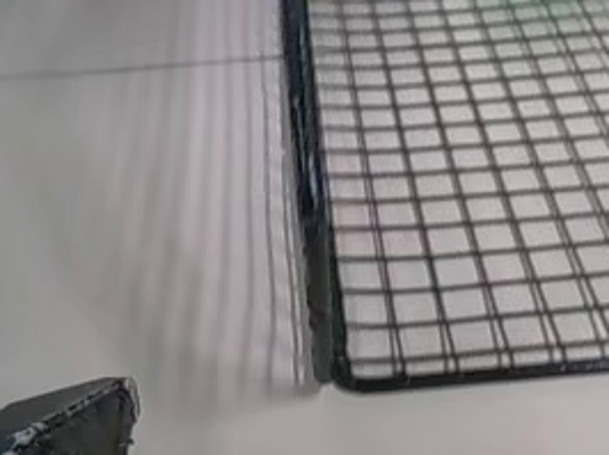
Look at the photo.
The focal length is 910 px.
the surface at (543, 88) to the surface at (454, 5) dist (mm): 63
farther target (the surface at (454, 5), the surface at (543, 88)): surface at (454, 5)
farther from lens, the surface at (452, 410) or the surface at (388, 296): surface at (388, 296)
the surface at (10, 364) z-depth (mm): 215
estimated 3D distance, the surface at (10, 364) to the surface at (262, 229) (mm): 74
camera range to the surface at (262, 229) (mm): 248
distance camera to the surface at (37, 163) (mm): 280
